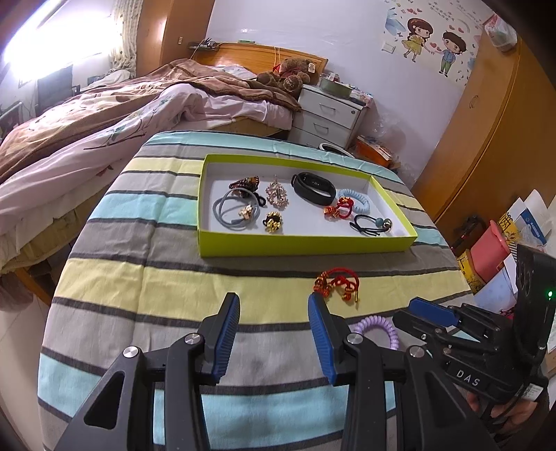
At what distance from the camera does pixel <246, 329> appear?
15.8 cm
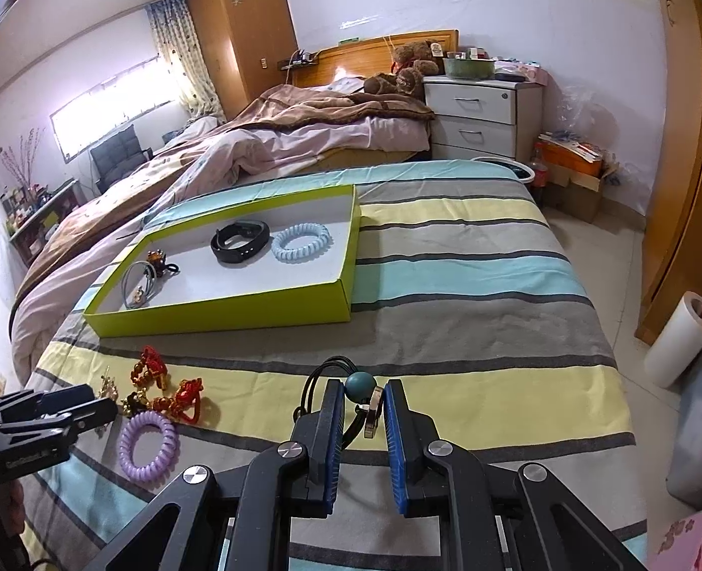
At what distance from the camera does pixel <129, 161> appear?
196.4 cm
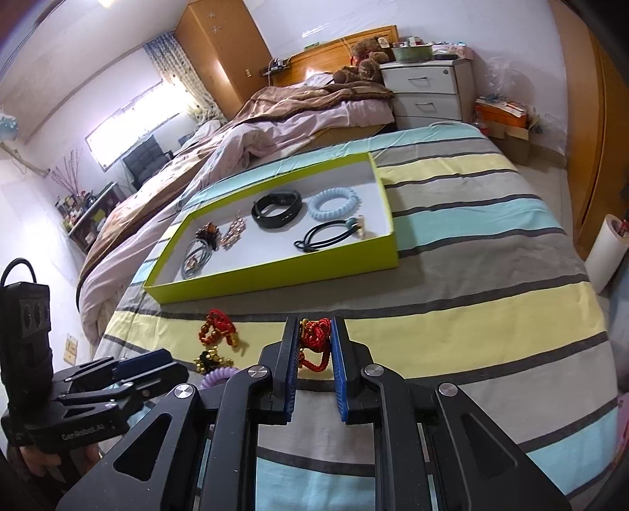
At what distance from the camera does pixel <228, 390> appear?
6.9 cm
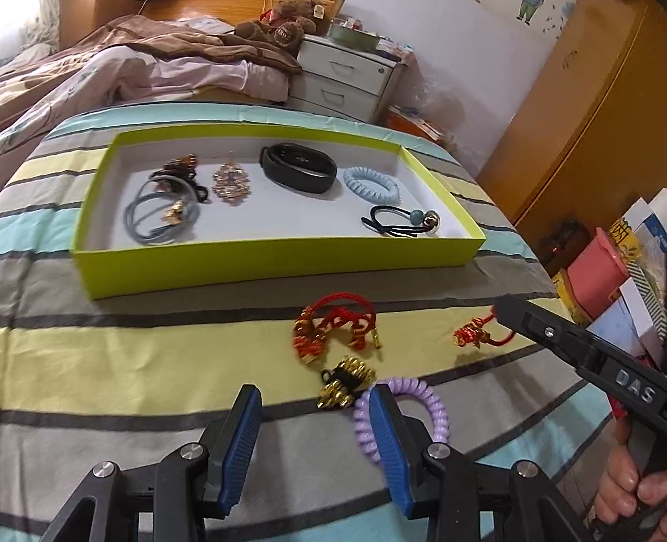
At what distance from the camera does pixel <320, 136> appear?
27.5 cm
